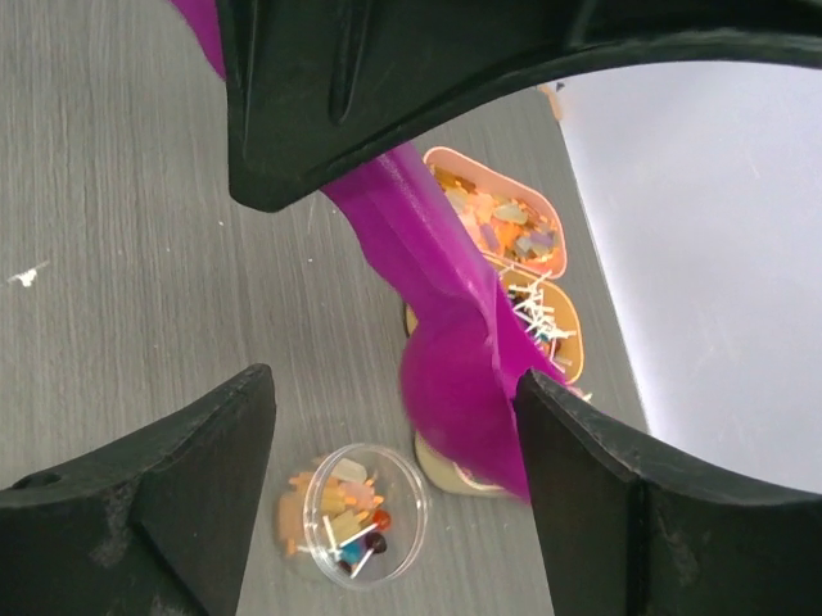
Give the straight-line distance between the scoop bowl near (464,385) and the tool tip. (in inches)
Close to 1 inch.

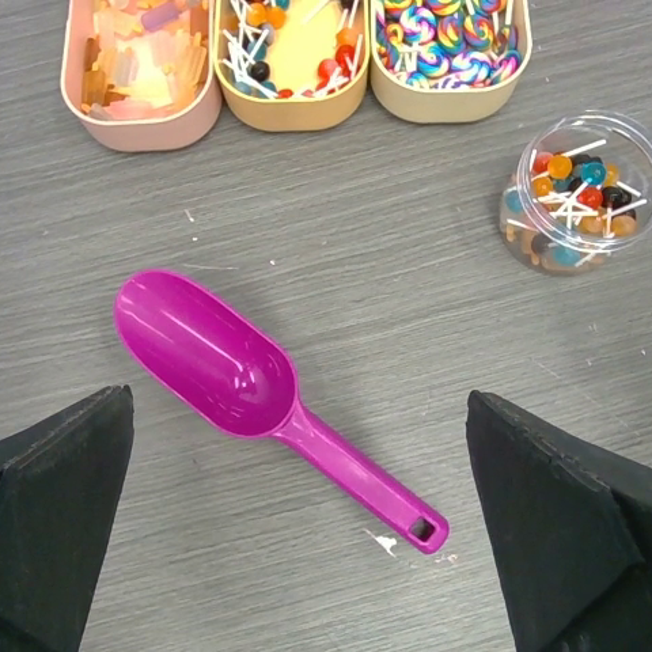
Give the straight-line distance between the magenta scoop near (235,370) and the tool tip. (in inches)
Close to 8 inches.

